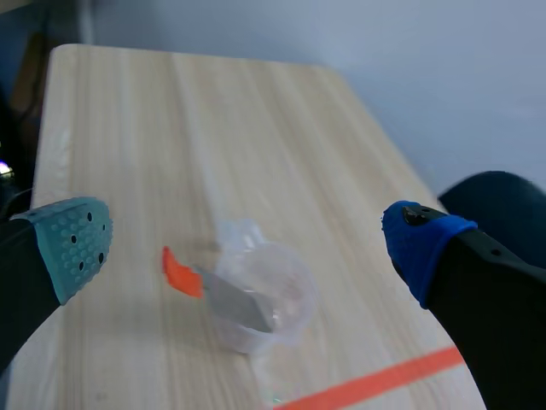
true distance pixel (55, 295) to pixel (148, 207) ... 345mm
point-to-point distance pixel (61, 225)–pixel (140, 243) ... 313mm
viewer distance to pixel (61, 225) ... 88mm
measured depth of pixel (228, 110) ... 593mm
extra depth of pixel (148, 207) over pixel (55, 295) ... 328mm
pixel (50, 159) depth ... 425mm
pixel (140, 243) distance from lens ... 382mm
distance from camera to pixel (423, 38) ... 710mm
